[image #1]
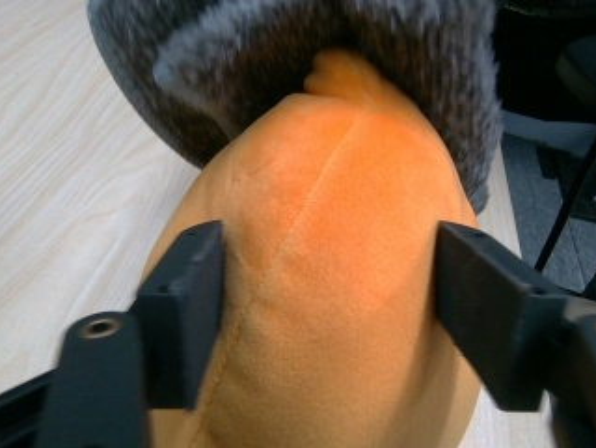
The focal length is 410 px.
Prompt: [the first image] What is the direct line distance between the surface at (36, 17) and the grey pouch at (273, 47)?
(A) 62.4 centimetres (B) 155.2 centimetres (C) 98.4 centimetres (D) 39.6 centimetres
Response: (D) 39.6 centimetres

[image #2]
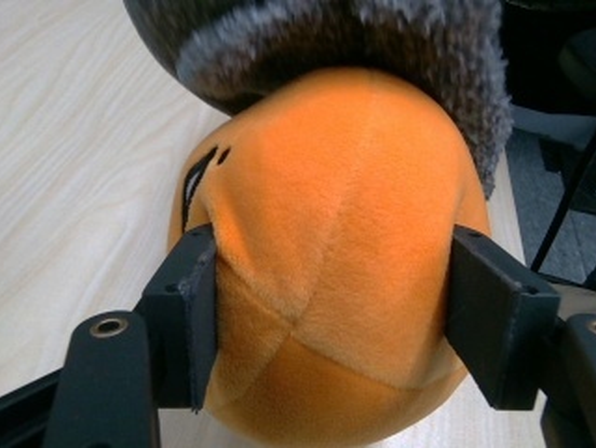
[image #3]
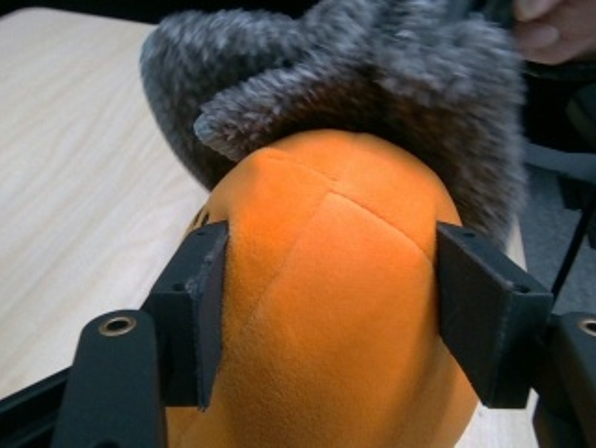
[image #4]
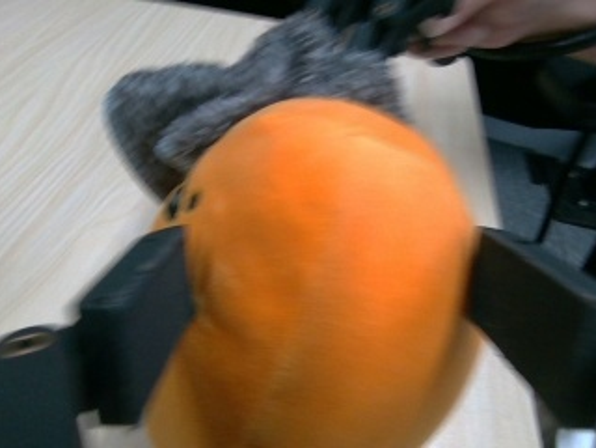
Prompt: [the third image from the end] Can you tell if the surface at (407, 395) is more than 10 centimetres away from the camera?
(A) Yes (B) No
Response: (B) No

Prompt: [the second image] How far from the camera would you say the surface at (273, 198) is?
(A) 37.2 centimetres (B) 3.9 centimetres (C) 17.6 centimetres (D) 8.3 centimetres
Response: (D) 8.3 centimetres

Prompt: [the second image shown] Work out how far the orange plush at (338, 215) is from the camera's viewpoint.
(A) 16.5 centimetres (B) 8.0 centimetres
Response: (B) 8.0 centimetres

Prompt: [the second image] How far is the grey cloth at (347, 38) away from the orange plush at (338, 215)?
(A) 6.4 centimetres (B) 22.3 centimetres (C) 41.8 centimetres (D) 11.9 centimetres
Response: (A) 6.4 centimetres

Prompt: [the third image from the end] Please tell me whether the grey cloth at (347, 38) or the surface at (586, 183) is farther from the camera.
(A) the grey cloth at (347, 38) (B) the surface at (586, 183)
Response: (B) the surface at (586, 183)

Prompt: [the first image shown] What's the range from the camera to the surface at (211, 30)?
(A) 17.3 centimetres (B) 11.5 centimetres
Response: (B) 11.5 centimetres

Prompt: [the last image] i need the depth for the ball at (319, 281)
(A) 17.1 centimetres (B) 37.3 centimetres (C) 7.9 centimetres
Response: (C) 7.9 centimetres

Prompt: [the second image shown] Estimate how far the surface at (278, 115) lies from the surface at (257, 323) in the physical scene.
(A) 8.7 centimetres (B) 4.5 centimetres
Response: (B) 4.5 centimetres

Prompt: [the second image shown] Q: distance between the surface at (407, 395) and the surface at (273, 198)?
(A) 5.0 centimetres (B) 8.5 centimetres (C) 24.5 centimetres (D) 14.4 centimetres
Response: (A) 5.0 centimetres

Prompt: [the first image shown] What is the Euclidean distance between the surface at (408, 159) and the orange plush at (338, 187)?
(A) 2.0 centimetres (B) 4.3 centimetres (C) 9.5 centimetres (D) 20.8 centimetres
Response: (A) 2.0 centimetres

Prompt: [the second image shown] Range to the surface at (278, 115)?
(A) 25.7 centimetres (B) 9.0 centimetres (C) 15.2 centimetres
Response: (B) 9.0 centimetres

